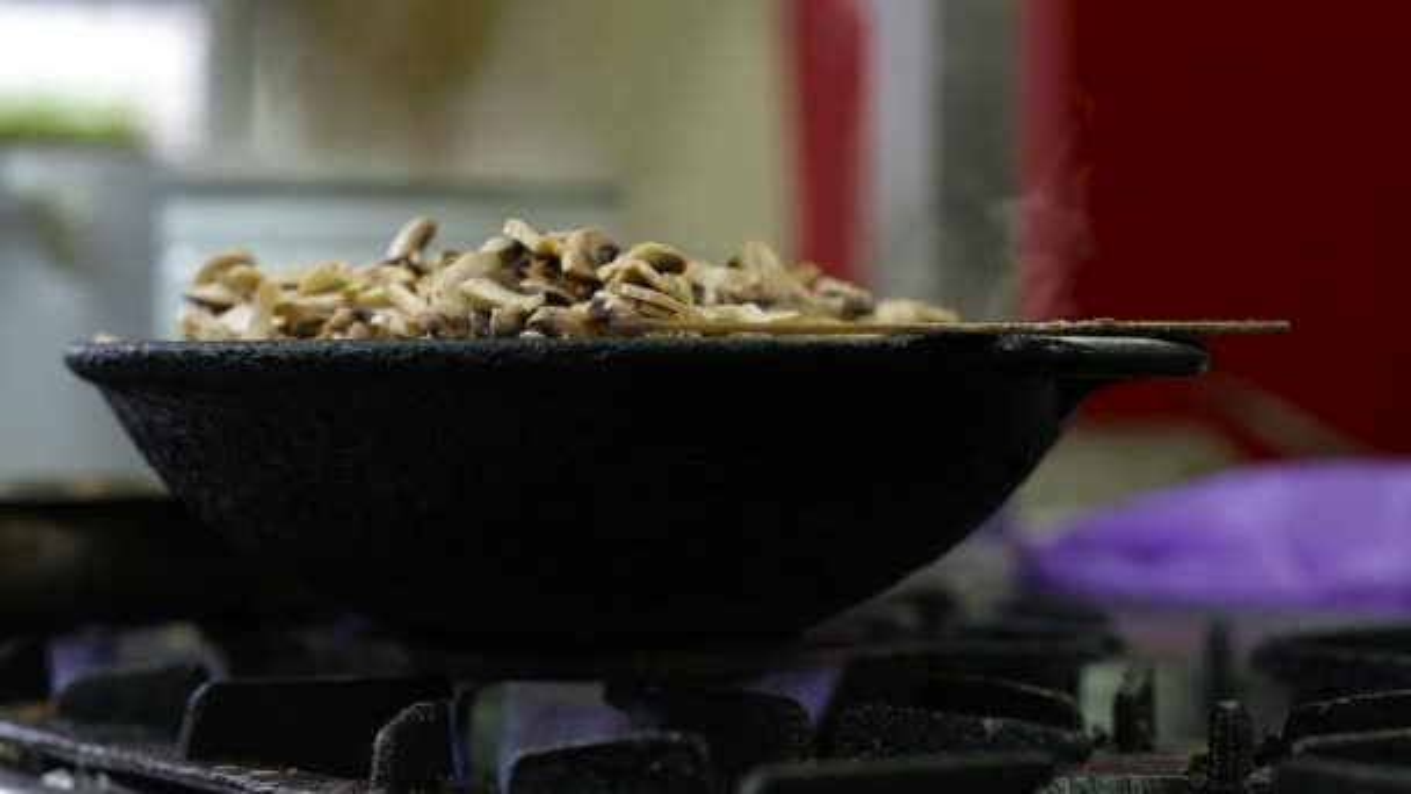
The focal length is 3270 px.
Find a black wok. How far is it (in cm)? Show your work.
Pixel: (606, 467)
Endpoints: (161, 467), (1200, 365)
Span in pixels = √((1200 − 161)² + (467 − 365)²) = 1044 px
Physical span ≈ 34.3 cm
Depth = focal length × physical span / span in pixels = 3270 × 34.3 / 1044 = 107.4 cm
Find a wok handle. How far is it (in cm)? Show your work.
Pixel: (1124, 363)
Endpoints: (1054, 372), (1205, 351)
Span in pixels = √((1205 − 1054)² + (372 − 351)²) = 152 px
Physical span ≈ 5.0 cm
Depth = focal length × physical span / span in pixels = 3270 × 5.0 / 152 = 107.6 cm
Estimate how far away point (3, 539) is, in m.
1.463
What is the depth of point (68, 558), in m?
1.472
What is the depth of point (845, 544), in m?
1.103
